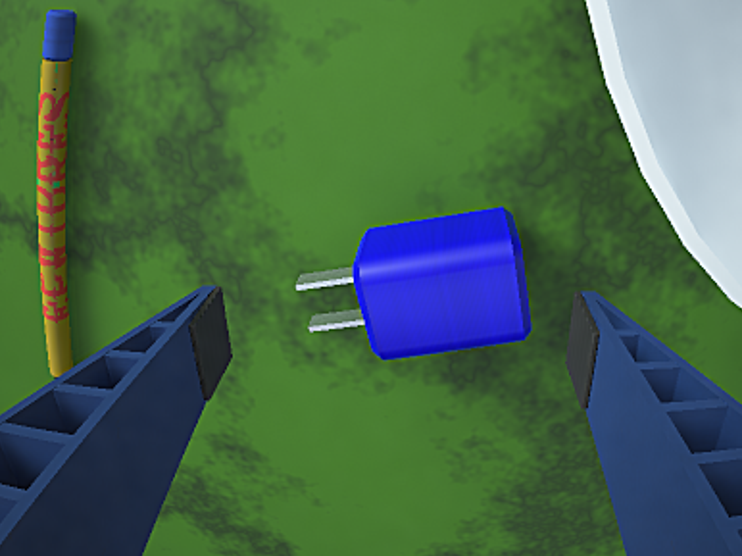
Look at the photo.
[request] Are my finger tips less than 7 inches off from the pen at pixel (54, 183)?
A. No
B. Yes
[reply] B
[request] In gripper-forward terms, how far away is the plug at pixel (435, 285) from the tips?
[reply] 2.0 centimetres
